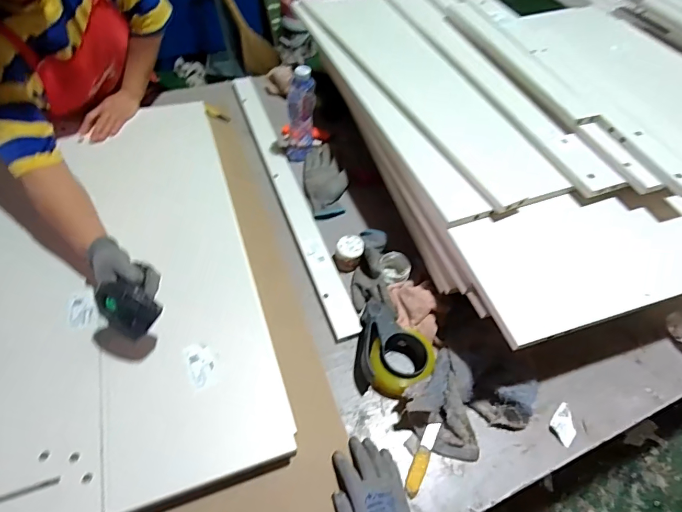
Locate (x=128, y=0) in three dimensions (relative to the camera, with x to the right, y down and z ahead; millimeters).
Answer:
(-436, -525, 836)

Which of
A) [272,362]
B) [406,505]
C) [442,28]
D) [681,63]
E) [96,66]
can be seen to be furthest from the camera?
[681,63]

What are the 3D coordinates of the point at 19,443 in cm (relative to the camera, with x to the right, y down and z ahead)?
(-43.6, 25.4, 55.1)

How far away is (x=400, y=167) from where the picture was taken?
2.572ft

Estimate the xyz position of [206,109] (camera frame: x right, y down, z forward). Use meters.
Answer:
(-0.340, -0.370, 1.026)

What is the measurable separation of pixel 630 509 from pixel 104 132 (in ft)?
5.898

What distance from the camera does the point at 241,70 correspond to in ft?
7.462

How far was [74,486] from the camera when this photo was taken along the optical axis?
1.764 ft

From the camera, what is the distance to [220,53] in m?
2.221

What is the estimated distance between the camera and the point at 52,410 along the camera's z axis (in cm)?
56.6

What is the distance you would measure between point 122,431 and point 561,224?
0.790m

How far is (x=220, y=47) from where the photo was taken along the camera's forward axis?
2149 millimetres

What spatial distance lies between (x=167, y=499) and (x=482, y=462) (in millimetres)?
463

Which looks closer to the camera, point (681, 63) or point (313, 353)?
point (313, 353)

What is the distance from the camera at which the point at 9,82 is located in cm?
69.3

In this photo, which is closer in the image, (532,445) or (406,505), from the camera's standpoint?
(406,505)

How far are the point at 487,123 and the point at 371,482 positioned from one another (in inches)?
27.93

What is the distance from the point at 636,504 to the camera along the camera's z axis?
1.262 metres

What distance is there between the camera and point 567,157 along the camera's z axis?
770 millimetres

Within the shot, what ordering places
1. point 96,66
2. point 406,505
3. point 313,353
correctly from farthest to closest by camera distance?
1. point 96,66
2. point 313,353
3. point 406,505

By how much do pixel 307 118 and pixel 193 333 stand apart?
20.48 inches

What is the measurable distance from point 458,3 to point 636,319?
0.863 meters

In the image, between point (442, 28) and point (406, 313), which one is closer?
point (406, 313)
